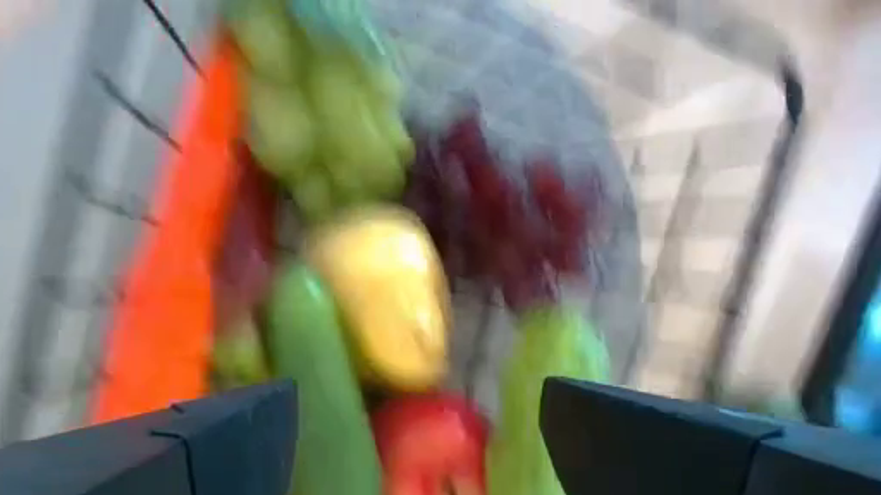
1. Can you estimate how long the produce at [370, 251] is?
8.1 cm
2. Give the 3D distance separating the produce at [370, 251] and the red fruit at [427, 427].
7.7 cm
